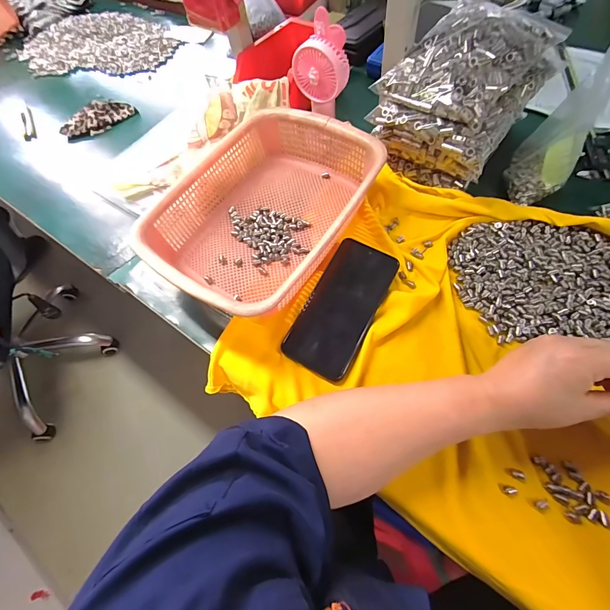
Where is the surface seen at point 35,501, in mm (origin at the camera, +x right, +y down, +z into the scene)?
(-853, 619, 1105)

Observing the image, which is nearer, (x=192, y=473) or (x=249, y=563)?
(x=249, y=563)

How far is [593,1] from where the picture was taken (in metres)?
0.744

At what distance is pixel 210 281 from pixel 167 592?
0.327 m

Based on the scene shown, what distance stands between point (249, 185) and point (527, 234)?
0.388 metres

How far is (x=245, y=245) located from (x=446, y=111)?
0.970 feet

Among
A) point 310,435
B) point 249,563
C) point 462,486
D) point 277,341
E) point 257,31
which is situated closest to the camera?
point 249,563

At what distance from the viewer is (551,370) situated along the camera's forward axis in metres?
0.252

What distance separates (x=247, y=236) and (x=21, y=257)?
35.53 inches

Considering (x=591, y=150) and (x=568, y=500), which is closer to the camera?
(x=568, y=500)

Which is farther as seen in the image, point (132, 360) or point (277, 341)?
point (132, 360)

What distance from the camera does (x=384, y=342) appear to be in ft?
1.234

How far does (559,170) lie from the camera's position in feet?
1.342

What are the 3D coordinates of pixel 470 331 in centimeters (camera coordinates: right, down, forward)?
(19.0, 3.0, 37.4)

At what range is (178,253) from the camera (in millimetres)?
450

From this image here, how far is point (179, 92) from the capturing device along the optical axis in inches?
26.72

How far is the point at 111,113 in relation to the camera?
628mm

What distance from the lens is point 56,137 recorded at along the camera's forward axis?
2.072ft

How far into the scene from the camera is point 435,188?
0.442 meters

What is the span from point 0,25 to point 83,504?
1.391 m

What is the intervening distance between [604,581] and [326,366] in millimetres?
281

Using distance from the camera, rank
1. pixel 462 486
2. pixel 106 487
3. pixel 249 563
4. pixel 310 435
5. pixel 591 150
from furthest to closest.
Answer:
pixel 106 487 > pixel 591 150 > pixel 462 486 > pixel 310 435 > pixel 249 563

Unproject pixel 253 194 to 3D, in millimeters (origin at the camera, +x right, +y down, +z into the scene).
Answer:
(-75, -166, 487)
